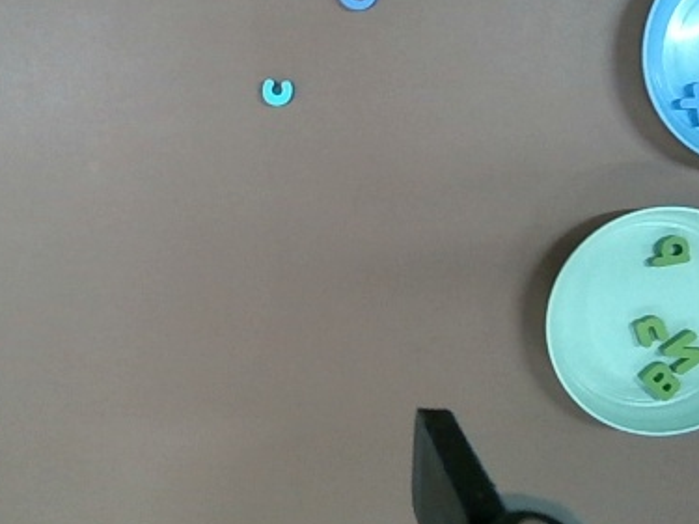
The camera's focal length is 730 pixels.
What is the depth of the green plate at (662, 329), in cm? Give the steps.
Actual span ≈ 19.7 cm
Edges: (664, 207), (664, 435)
Span in the image = 435 - 207 = 228 px
Depth = focal length · actual span / span in the image = 730 · 19.7 / 228 = 63.1 cm
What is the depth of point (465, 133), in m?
0.62
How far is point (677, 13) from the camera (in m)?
0.60
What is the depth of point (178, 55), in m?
0.62
